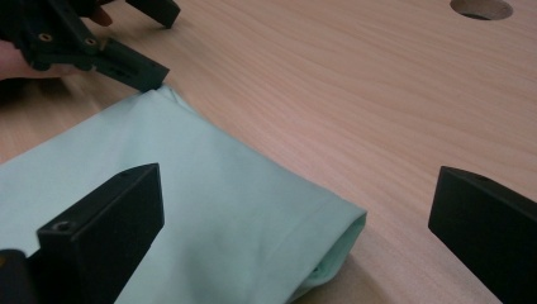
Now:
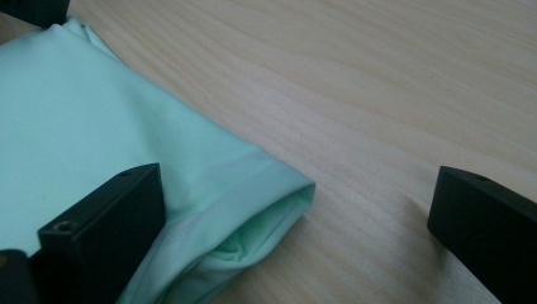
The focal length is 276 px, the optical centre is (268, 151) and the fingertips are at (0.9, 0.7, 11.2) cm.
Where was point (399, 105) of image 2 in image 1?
[437, 113]
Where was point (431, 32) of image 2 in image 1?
[455, 67]
